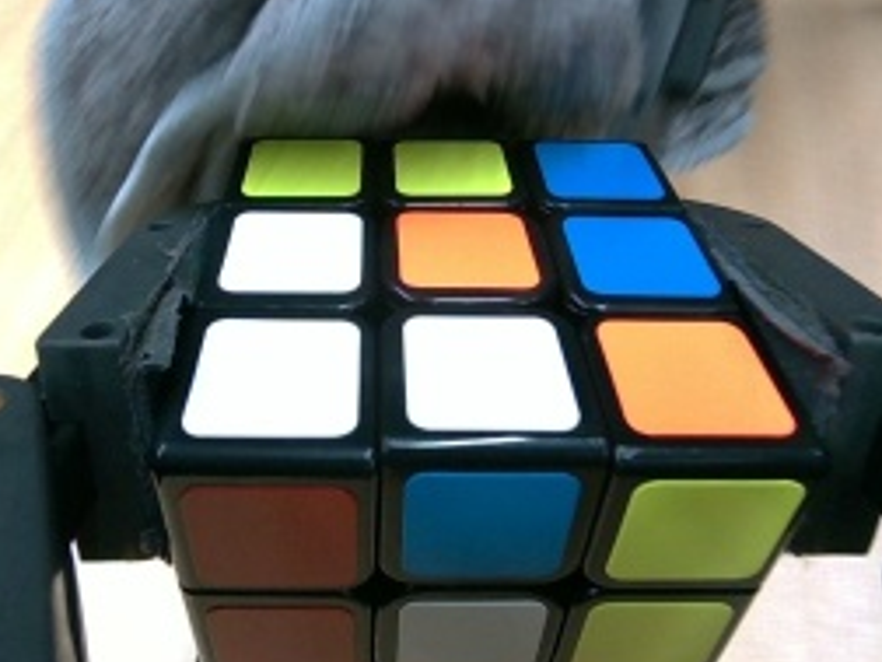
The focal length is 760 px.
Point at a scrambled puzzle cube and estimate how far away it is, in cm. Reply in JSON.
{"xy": [453, 366], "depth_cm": 7.3}
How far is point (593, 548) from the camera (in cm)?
7.1
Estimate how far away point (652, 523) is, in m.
0.069
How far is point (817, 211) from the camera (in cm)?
23.3
